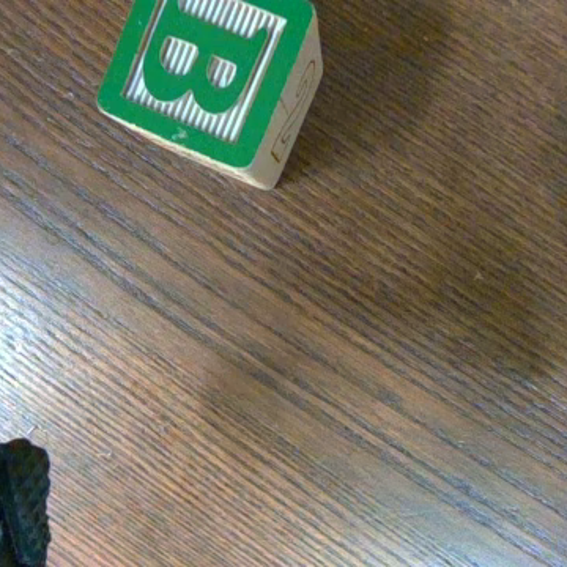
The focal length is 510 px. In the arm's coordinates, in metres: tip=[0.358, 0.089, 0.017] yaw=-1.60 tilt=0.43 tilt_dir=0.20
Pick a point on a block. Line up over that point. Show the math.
Block: pixel (216, 65)
Spot straight below the gripper: (308, 425)
Error right in the image ≈ -0.013 m
Error up in the image ≈ 0.071 m
Image right, in the arm's axes = (cos(yaw), sin(yaw)) = (cos(-1.60), sin(-1.60)) = (-0.029, -1.000)
Image up, in the arm's axes = (-sin(yaw), cos(yaw)) = (1.000, -0.029)
Move = error right · image right + error up · image up = -0.013 · (-0.029, -1.000) + 0.071 · (1.000, -0.029) = (0.071, 0.011) m
Goal = tip + move = (0.358, 0.089) + (0.071, 0.011) = (0.429, 0.100) m
Length of the move = √(0.071² + 0.011²) = 0.072 m
Already lined up (within 0.02 m)? 0.072 ≥ 0.02, so no
